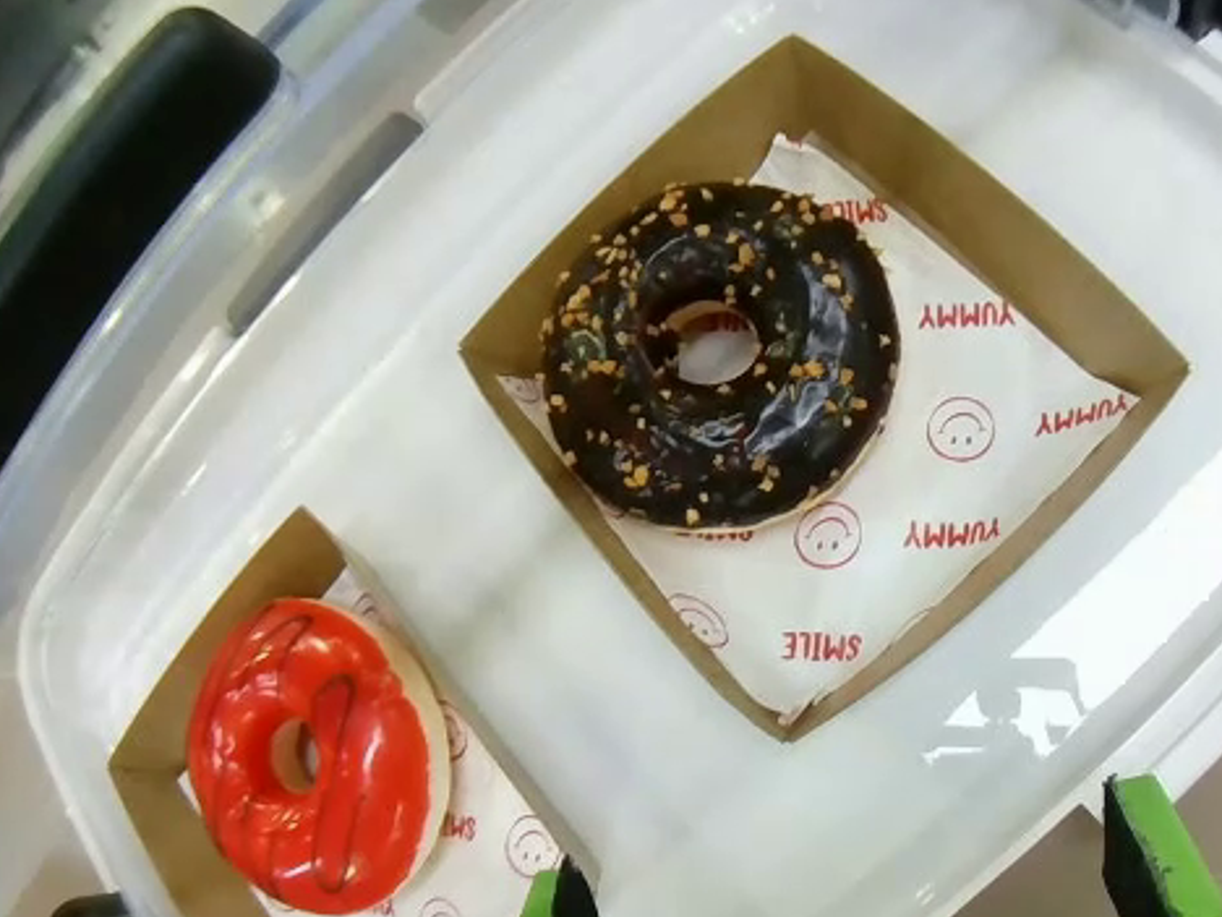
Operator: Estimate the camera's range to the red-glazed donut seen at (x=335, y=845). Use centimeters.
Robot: About 23.5 cm.
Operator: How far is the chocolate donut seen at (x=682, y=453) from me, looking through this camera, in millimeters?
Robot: About 224 mm from the camera.
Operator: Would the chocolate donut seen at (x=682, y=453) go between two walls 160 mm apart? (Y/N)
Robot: Y
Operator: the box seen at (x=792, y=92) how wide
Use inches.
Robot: Maybe 5.8 in.
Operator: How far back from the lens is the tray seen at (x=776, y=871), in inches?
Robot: It's roughly 9.4 in from the lens.
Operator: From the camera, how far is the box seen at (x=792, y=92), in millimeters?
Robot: About 245 mm from the camera.
